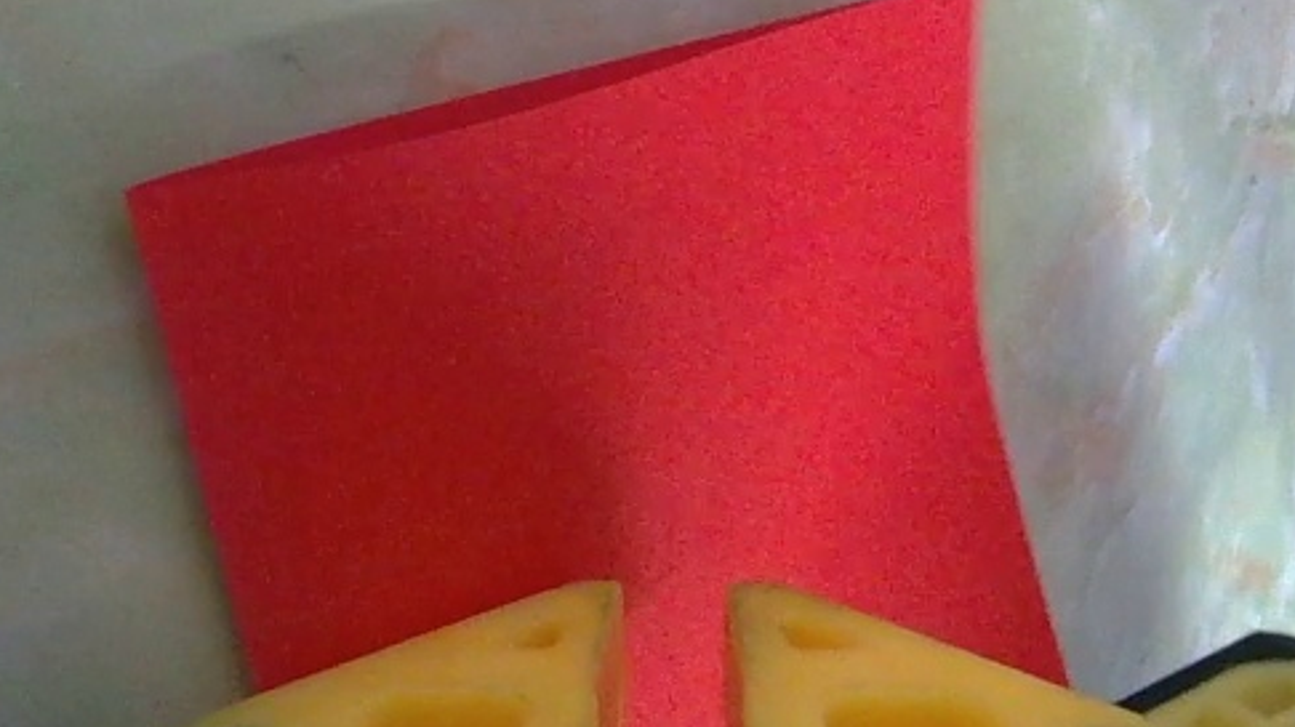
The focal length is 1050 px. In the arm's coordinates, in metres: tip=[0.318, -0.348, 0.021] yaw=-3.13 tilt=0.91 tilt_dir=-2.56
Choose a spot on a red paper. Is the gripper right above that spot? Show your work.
Red paper: pixel (632, 320)
Spot straight below the gripper: (632, 555)
Error right in the image ≈ -0.002 m
Error up in the image ≈ 0.022 m
Image right, in the arm's axes = (cos(yaw), sin(yaw)) = (cos(-3.13), sin(-3.13)) = (-1.000, -0.012)
Image up, in the arm's axes = (-sin(yaw), cos(yaw)) = (0.012, -1.000)
Move = error right × image right + error up × image up = -0.002 × (-1.000, -0.012) + 0.022 × (0.012, -1.000) = (0.002, -0.022) m
New position = tip + move = (0.318, -0.348) + (0.002, -0.022) = (0.320, -0.370) m
Length of the move = √(0.002² + (-0.022)²) = 0.022 m
Lined up (within 0.02 m)? 0.022 ≥ 0.02, so no
